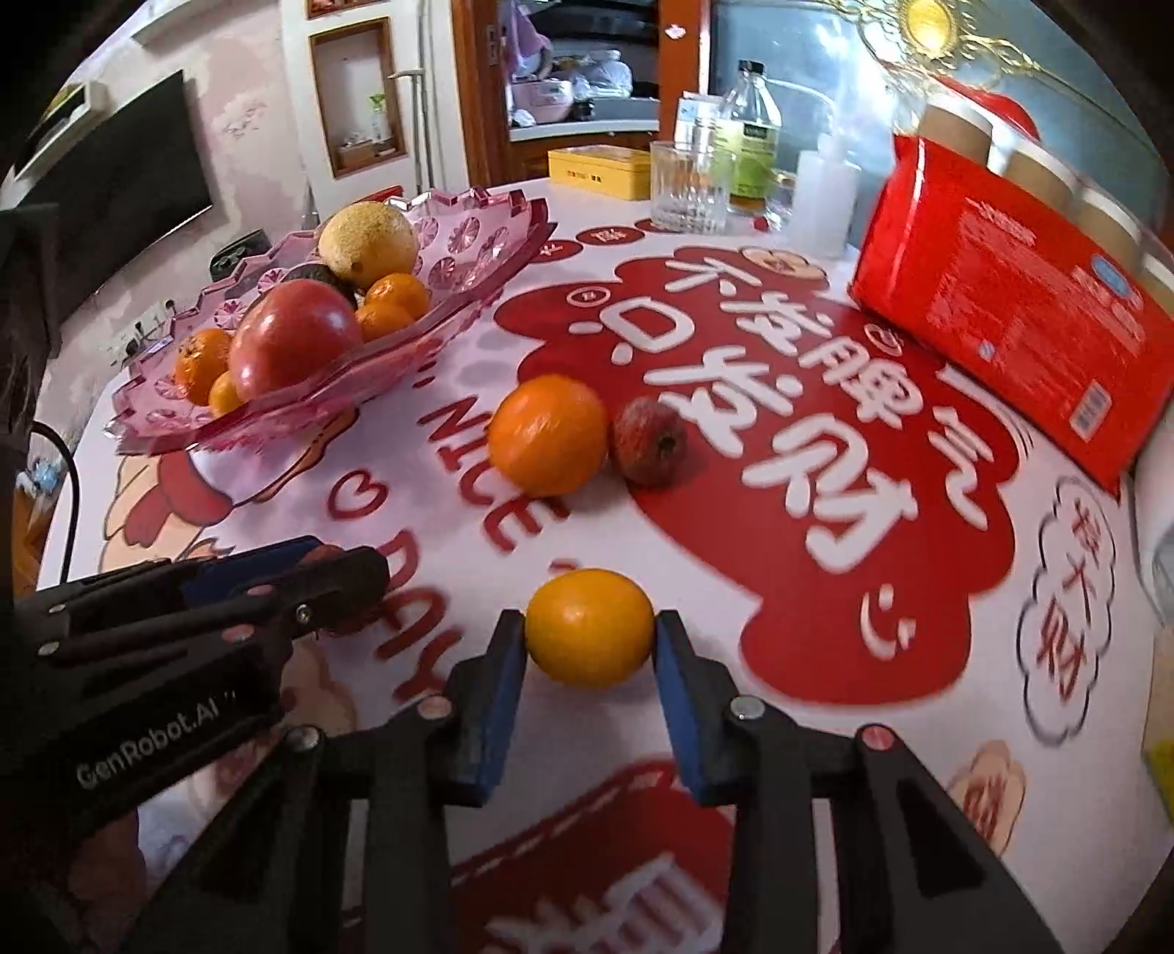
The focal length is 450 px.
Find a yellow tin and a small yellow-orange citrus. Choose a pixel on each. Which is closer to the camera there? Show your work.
Yellow tin: pixel (597, 171), depth ~ 44.8 cm
Small yellow-orange citrus: pixel (590, 629), depth ~ 10.8 cm
Comparison: 10.8 < 44.8
Answer: small yellow-orange citrus
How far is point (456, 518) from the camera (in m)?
0.173
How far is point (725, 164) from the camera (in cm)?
31.4
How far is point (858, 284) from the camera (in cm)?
27.6
